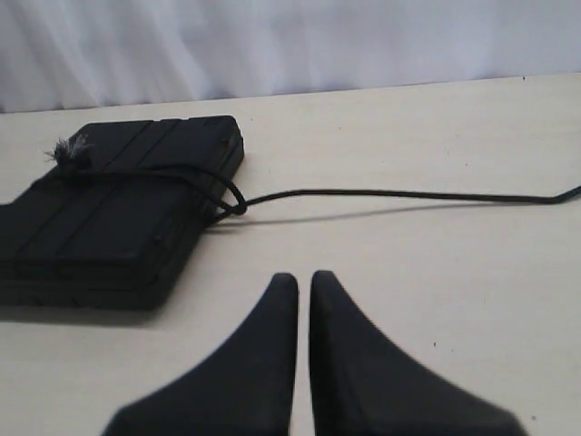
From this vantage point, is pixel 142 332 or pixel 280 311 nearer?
pixel 280 311

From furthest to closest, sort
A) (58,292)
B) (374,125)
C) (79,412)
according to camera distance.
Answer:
(374,125), (58,292), (79,412)

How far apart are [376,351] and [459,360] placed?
25.8cm

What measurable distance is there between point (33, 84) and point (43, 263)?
0.59m

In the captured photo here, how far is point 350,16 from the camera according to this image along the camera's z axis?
654 mm

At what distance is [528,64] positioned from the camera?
649 mm

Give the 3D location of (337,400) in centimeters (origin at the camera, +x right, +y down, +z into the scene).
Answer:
(0.7, 2.8, 6.3)

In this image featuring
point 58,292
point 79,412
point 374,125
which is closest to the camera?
point 79,412

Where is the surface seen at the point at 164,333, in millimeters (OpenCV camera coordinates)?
(-100, 107, 359)

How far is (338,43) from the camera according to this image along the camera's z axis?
680 millimetres

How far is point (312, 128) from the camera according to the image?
24.59 inches

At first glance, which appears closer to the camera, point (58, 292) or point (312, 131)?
point (58, 292)

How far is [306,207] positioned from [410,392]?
1.343 ft

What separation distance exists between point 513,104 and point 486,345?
1.288ft

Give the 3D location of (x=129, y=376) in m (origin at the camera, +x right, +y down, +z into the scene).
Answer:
(-0.117, 0.130, 0.331)

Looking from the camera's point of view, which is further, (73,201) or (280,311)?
(73,201)

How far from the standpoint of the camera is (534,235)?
1.267ft

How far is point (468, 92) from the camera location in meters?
0.64

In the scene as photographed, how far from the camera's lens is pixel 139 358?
1.127 ft

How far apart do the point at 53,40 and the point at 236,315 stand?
2.110 feet

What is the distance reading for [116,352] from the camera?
0.35 meters

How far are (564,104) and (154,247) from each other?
1.715 feet

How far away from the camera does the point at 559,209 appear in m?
0.41
